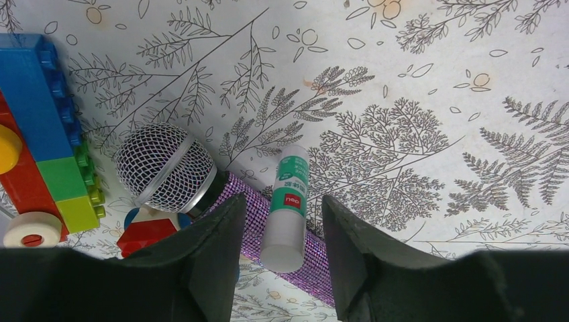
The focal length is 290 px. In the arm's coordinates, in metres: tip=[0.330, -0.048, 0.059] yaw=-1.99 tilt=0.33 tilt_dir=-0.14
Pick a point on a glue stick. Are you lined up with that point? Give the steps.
Glue stick: at (281, 256)
Spot straight below the gripper: (281, 200)
Offset right in the picture: about 0.004 m
Offset up in the picture: about -0.004 m
Picture right, in the arm's axes = (cos(yaw), sin(yaw)) = (cos(-1.99), sin(-1.99)) = (-0.407, -0.913)
Picture up, in the arm's axes = (-sin(yaw), cos(yaw)) = (0.913, -0.407)
Move = offset right * picture right + offset up * picture up = 0.004 * (-0.407, -0.913) + (-0.004) * (0.913, -0.407) = (-0.005, -0.002) m
Goal = tip + move = (0.330, -0.048) + (-0.005, -0.002) = (0.325, -0.050) m
Length of the move = sqrt((-0.005)^2 + (-0.002)^2) = 0.005 m
Lined up (within 0.02 m)? 0.005 < 0.02, so yes
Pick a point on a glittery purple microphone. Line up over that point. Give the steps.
Glittery purple microphone: at (170, 177)
Spot straight below the gripper: (281, 200)
Offset right in the picture: about -0.061 m
Offset up in the picture: about 0.008 m
Picture right, in the arm's axes = (cos(yaw), sin(yaw)) = (cos(-1.99), sin(-1.99)) = (-0.407, -0.913)
Picture up, in the arm's axes = (-sin(yaw), cos(yaw)) = (0.913, -0.407)
Move = offset right * picture right + offset up * picture up = -0.061 * (-0.407, -0.913) + 0.008 * (0.913, -0.407) = (0.032, 0.052) m
Goal = tip + move = (0.330, -0.048) + (0.032, 0.052) = (0.362, 0.004) m
Length of the move = sqrt(0.032^2 + 0.052^2) = 0.061 m
Already lined up (within 0.02 m)? 0.061 >= 0.02, so no
